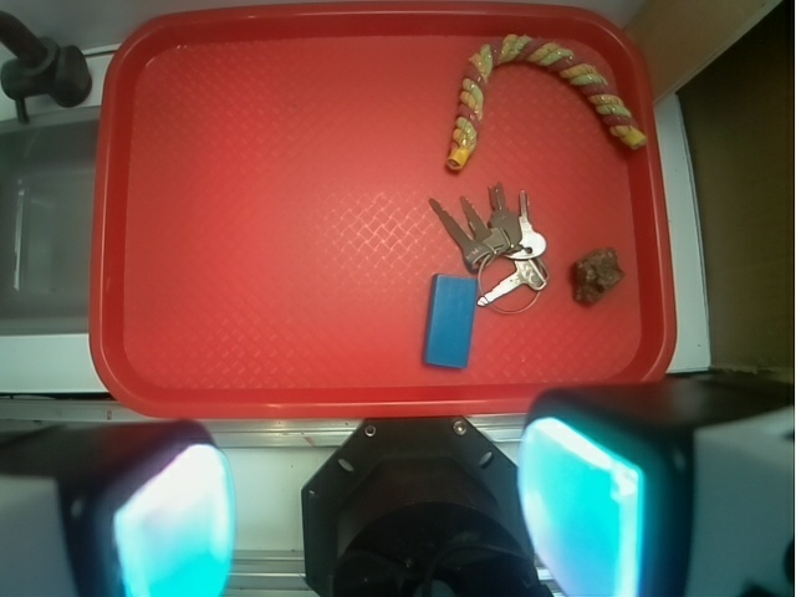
What width must the gripper clear to close on the rock?
[a] 21 mm
[b] 35 mm
b
Depth reading at the keys?
[a] 186 mm
[b] 296 mm
b
please estimate depth for the rock
[a] 30 mm
[b] 286 mm
[c] 63 mm
[d] 134 mm
b
